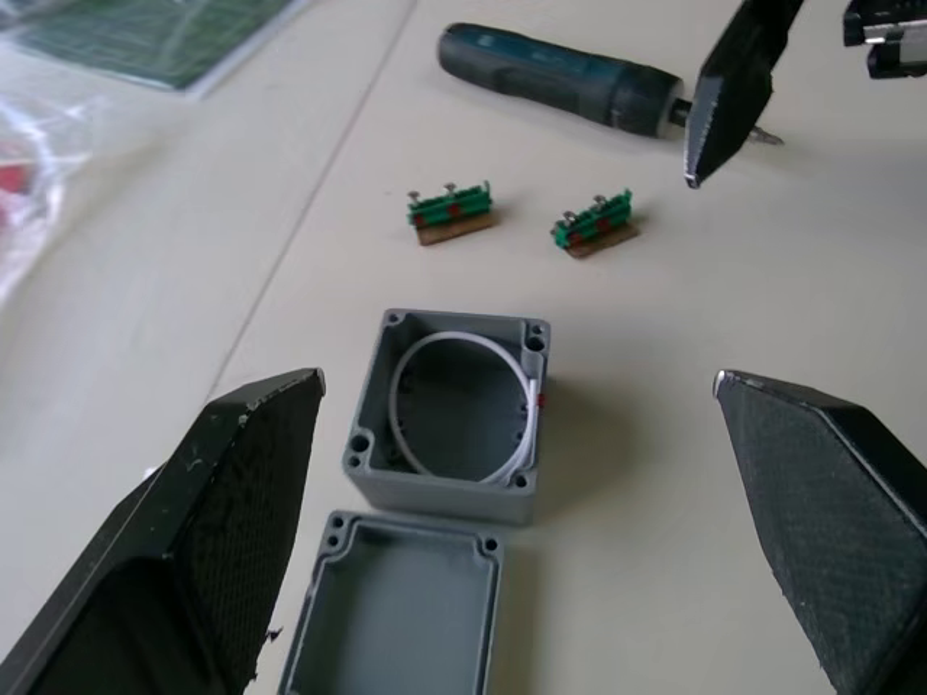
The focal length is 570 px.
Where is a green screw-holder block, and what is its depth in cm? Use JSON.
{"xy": [610, 213], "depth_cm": 30.2}
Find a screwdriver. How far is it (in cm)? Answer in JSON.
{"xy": [623, 94], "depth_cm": 33.1}
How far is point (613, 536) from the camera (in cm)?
21.6
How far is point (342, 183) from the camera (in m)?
0.354
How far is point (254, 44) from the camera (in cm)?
44.8
